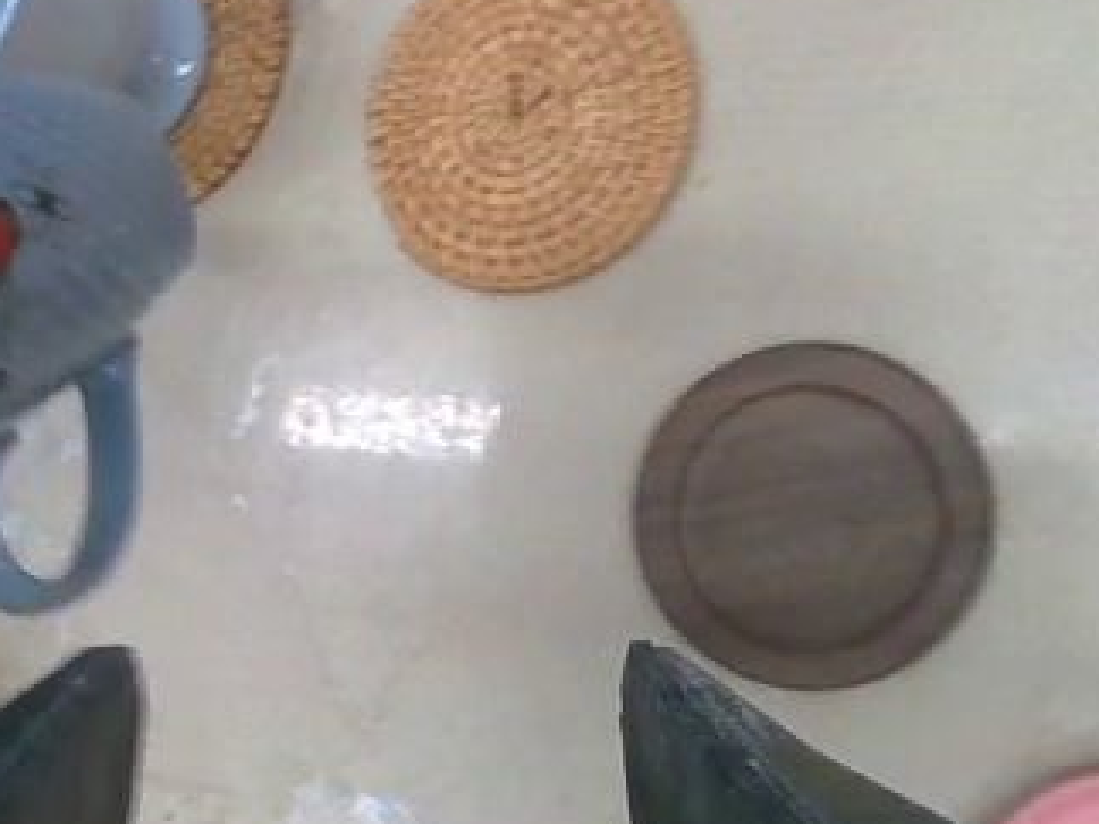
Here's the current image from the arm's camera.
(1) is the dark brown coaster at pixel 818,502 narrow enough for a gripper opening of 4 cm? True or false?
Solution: false
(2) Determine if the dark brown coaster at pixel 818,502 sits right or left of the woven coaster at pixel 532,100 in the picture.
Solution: right
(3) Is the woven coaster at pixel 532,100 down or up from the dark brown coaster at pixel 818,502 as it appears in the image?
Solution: up
